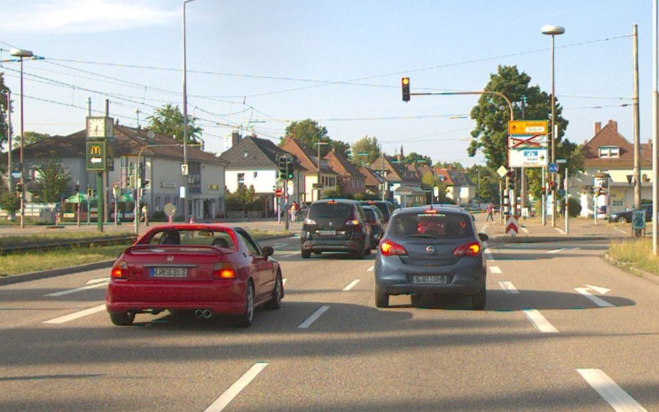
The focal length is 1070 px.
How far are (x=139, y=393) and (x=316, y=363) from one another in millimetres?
2159

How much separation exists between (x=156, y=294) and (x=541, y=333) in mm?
4634

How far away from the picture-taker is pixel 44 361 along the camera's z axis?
35.1ft

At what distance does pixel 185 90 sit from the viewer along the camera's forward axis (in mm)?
39290

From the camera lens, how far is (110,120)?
53.5m

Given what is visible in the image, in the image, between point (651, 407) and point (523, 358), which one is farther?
point (523, 358)

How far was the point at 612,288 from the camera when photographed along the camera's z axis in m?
20.4

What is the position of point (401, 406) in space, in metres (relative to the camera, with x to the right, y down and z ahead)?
(0.56, 1.48, 8.31)

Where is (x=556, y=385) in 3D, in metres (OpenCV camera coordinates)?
(1.98, 1.50, 9.24)

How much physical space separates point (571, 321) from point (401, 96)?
40.6 meters

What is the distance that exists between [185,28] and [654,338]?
29387 millimetres

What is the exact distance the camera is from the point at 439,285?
15494mm

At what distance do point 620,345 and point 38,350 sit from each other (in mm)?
6298

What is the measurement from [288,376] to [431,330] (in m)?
3.94

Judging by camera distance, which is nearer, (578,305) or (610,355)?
(610,355)

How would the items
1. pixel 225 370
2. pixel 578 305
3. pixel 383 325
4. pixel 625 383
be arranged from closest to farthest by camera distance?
pixel 625 383
pixel 225 370
pixel 383 325
pixel 578 305

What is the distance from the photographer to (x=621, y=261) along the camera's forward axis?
2848cm

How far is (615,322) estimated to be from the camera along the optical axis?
14.2 metres

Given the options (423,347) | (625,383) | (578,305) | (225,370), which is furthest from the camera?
(578,305)

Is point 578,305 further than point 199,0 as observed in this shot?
No

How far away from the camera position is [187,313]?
1313cm

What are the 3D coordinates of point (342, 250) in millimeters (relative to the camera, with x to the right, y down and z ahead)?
(396, 1213, 30725)

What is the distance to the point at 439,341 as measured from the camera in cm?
1216
